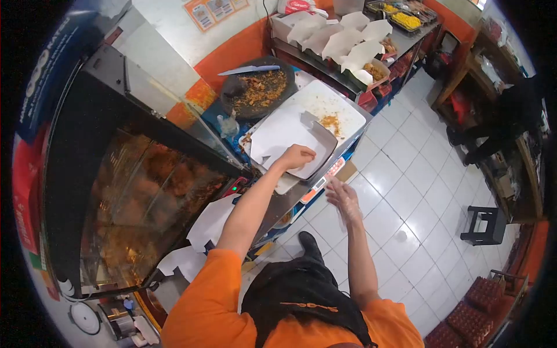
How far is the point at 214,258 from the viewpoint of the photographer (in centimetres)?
29.2

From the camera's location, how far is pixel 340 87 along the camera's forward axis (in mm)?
728

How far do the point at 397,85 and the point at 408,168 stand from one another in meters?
0.81

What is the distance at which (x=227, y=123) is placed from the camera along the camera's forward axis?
0.73m

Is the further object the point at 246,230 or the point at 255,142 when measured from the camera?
the point at 255,142

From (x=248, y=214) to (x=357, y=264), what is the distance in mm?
339

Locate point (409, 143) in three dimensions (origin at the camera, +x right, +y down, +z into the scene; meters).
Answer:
(1.187, -0.297, 1.355)

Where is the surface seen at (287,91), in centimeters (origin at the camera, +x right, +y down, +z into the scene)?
(1.6, -35.2, 68.9)

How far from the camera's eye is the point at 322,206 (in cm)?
144.7

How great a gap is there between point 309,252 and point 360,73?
1295 millimetres

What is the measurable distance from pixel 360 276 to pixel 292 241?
41.99 inches

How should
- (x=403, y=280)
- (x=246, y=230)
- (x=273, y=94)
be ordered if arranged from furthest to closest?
(x=403, y=280) > (x=273, y=94) > (x=246, y=230)

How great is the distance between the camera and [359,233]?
45.8cm

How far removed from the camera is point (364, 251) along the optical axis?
44.5 centimetres

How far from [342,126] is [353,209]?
0.33 m

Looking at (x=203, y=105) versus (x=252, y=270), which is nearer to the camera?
(x=203, y=105)

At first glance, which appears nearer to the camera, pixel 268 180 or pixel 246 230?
pixel 246 230

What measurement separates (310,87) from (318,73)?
12.5cm

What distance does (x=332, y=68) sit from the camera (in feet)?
2.34

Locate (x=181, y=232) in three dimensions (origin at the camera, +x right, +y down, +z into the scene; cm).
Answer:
(-38.3, 21.4, 56.2)

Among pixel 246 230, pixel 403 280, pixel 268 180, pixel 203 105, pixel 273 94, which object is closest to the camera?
pixel 246 230

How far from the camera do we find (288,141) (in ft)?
2.20

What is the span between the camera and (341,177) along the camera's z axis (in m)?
1.08
